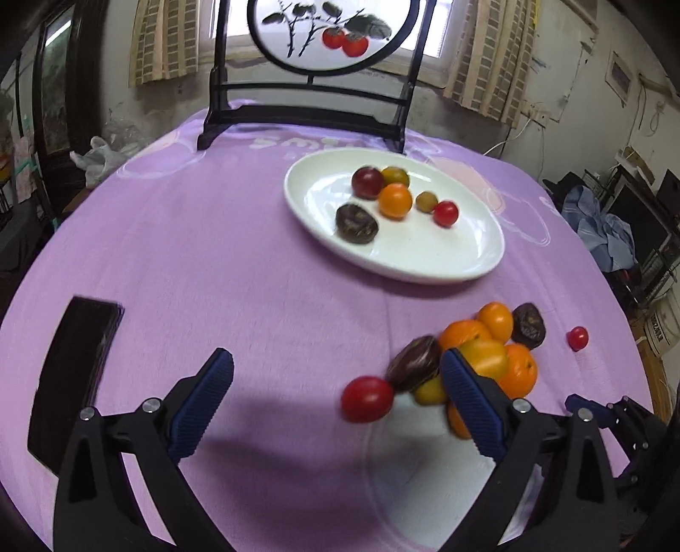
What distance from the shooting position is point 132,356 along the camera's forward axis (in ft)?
0.466

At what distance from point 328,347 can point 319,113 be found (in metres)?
0.414

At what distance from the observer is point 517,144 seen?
2.942 feet

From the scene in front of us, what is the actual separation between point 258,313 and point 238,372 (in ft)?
0.156

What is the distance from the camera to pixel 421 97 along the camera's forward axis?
840 mm

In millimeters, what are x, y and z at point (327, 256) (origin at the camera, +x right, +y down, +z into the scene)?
(-7, -21, 235)

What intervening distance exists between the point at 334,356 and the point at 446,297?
0.397 ft

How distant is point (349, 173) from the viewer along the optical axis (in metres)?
0.333

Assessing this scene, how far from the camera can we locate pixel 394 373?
14.8 centimetres

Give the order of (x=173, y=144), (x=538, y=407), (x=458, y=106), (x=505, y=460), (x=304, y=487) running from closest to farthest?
1. (x=505, y=460)
2. (x=304, y=487)
3. (x=538, y=407)
4. (x=173, y=144)
5. (x=458, y=106)

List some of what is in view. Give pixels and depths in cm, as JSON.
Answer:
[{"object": "orange tomato", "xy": [395, 201], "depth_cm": 26.2}, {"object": "dark red tomato", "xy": [367, 182], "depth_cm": 28.1}, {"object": "small olive-brown fruit", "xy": [426, 201], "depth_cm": 29.1}, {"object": "dark wrinkled purple fruit", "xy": [355, 223], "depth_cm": 23.1}, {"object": "greenish-yellow tomato", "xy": [396, 175], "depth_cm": 29.2}, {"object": "white oval ceramic plate", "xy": [463, 259], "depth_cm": 25.6}]

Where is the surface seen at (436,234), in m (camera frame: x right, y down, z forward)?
(0.114, -0.051, 0.279)

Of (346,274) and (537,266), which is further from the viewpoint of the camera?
(537,266)

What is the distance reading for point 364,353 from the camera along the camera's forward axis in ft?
0.590

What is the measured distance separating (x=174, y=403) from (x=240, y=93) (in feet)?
3.850

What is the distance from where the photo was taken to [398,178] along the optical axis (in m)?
0.292

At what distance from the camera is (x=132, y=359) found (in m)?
0.140

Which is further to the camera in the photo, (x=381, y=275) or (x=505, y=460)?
(x=381, y=275)
